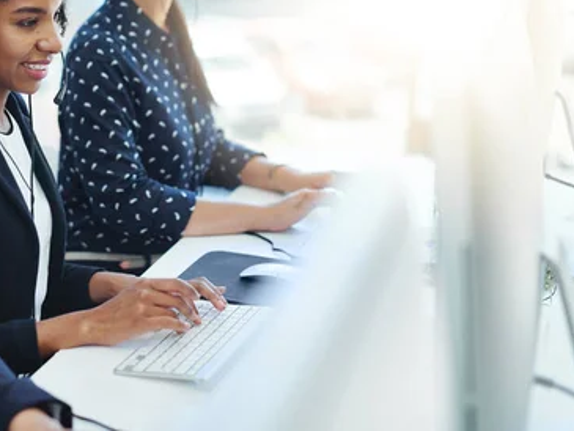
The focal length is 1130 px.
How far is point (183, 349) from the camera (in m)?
1.319
